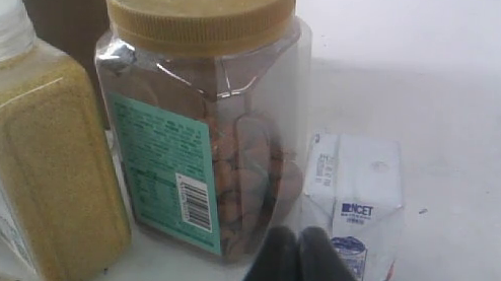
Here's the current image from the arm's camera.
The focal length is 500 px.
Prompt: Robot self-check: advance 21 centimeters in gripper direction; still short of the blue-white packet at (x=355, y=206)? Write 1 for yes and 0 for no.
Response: 0

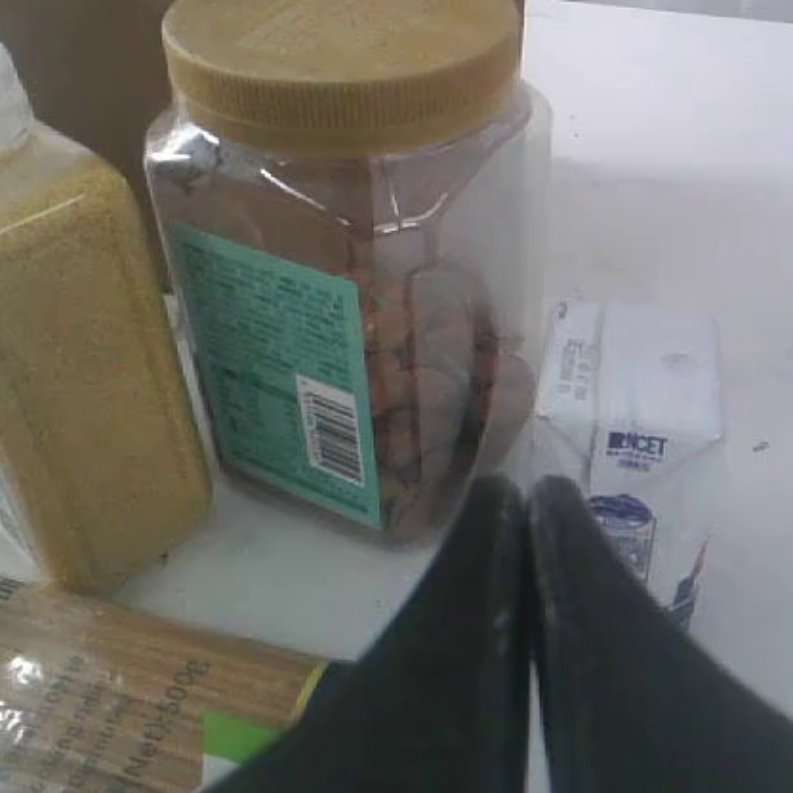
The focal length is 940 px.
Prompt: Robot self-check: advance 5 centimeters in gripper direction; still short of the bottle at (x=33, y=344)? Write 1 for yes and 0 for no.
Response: 1

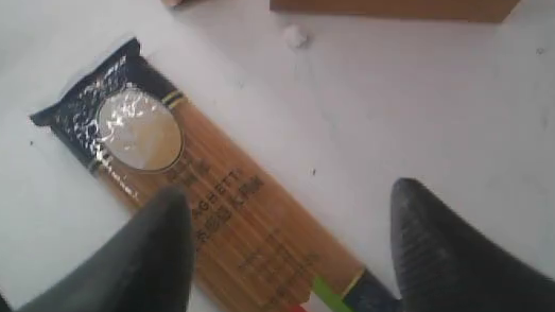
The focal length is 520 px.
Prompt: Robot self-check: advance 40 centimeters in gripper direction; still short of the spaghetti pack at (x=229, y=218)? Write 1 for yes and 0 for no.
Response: 0

